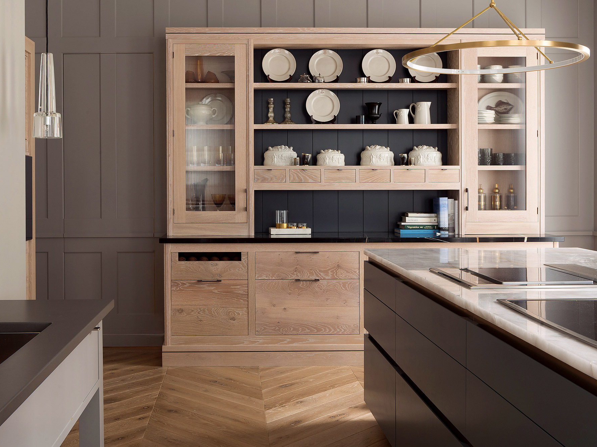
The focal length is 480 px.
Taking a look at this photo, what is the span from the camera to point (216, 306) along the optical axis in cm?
332

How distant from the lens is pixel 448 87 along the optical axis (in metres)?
3.55

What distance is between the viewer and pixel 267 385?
3.01m

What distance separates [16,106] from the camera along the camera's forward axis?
1.76 metres

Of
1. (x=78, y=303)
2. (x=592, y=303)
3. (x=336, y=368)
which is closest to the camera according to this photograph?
(x=592, y=303)

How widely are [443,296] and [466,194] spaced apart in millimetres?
2244

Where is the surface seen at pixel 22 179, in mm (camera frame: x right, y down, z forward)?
(-1007, -161, 1794)

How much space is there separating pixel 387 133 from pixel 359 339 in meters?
1.61

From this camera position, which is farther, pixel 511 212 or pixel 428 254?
pixel 511 212

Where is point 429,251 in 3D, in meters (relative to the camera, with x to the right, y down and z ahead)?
(0.64, 0.14, 2.35)

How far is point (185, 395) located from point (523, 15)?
12.3 ft

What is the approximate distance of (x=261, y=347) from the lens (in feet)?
10.9

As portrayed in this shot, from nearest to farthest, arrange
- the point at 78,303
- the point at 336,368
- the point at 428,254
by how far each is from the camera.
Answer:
the point at 78,303, the point at 428,254, the point at 336,368

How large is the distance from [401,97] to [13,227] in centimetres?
294

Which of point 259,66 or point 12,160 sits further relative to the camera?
point 259,66

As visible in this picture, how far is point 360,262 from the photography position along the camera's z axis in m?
3.35

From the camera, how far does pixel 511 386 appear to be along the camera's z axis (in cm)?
109

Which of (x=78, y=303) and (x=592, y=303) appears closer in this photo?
(x=592, y=303)

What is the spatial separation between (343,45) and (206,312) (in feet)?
7.06

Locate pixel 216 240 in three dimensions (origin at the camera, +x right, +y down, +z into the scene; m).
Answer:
(-0.55, 0.11, 3.27)

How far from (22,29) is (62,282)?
8.19 feet

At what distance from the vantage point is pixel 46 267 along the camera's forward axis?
150 inches

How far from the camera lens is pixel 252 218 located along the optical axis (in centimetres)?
347
